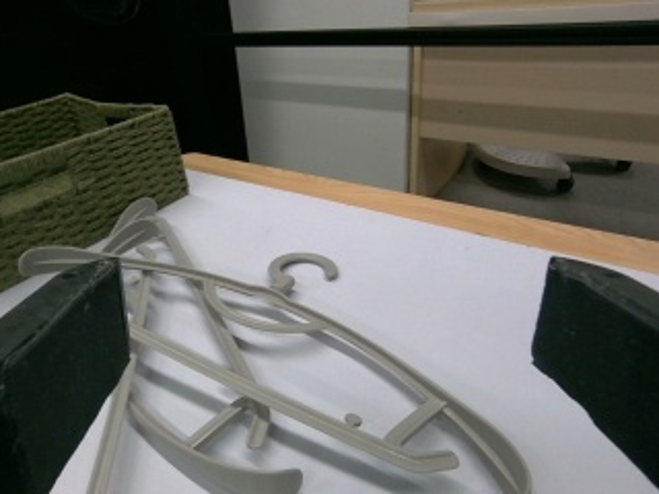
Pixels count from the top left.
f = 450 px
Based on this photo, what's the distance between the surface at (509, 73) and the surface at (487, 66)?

7cm

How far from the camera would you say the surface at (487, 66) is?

136cm

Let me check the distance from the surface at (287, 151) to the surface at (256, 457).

165cm

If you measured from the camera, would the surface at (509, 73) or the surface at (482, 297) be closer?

The surface at (482, 297)

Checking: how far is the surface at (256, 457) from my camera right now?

27cm

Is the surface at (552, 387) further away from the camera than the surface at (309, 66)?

No

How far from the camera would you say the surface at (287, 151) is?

182cm

